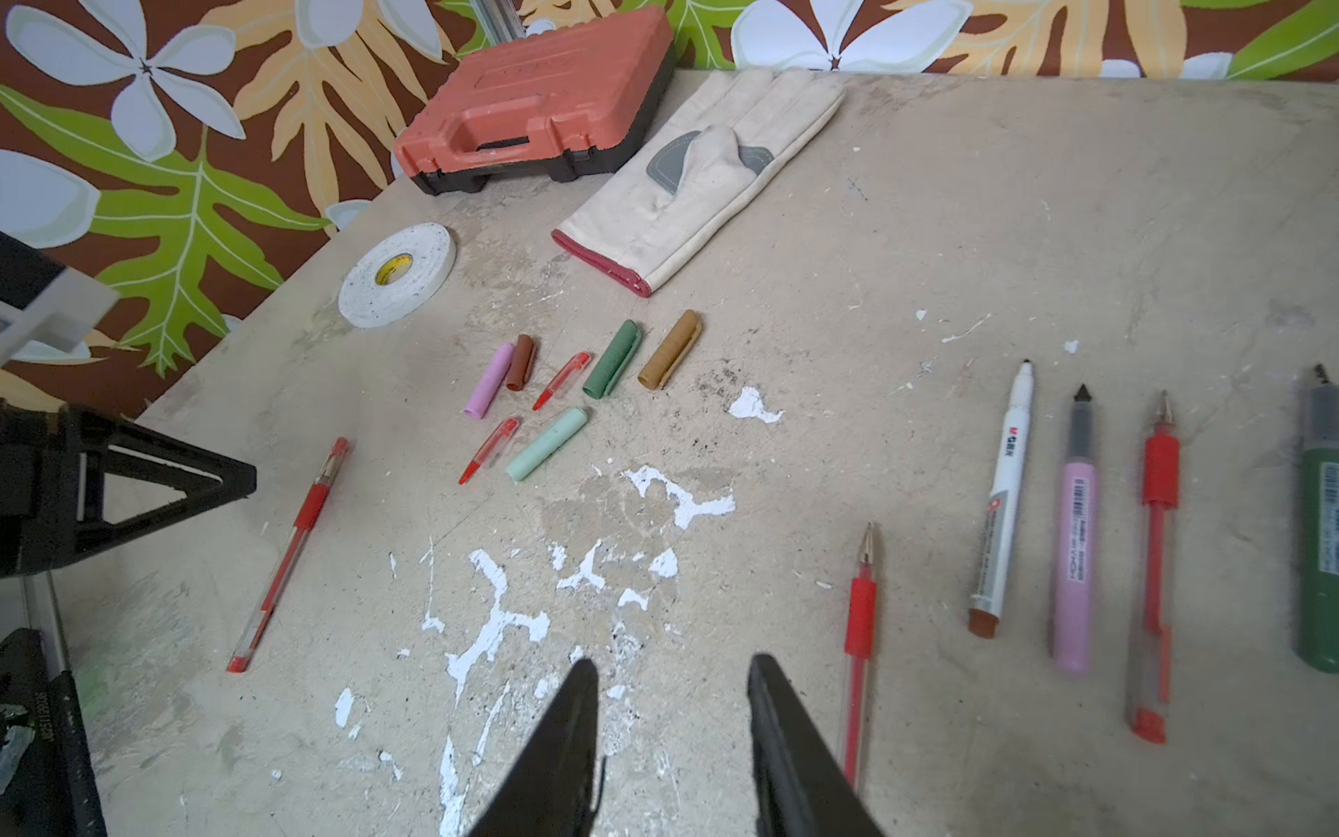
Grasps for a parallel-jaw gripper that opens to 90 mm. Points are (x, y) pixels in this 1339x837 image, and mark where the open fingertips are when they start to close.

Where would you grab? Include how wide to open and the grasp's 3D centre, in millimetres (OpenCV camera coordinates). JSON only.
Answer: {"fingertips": [[536, 426], [564, 474]], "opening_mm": 44, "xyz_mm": [-74, 19, 298]}

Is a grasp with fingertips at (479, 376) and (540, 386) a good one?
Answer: Yes

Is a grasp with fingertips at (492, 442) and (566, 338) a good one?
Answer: No

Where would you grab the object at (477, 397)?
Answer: [[472, 435], [539, 331]]

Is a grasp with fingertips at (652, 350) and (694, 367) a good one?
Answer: Yes

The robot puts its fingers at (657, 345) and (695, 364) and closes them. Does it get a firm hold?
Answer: Yes

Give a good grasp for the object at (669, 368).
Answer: [[653, 345], [697, 368]]

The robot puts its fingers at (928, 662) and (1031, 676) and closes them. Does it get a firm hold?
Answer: No

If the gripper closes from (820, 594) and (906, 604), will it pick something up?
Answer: Yes

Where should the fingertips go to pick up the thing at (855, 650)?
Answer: [[826, 586], [903, 605]]

